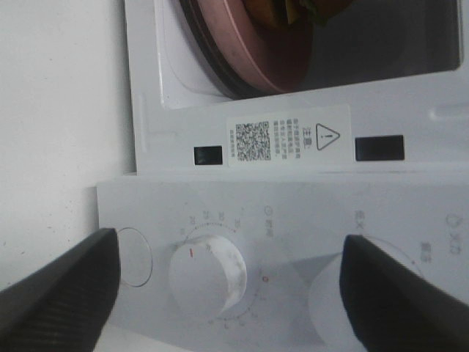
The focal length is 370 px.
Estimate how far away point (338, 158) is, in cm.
18.7
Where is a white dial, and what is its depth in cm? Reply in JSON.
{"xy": [209, 279], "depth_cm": 17.5}
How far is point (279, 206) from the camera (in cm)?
17.0
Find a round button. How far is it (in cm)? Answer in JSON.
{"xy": [135, 257], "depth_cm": 22.5}
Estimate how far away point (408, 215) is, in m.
0.14
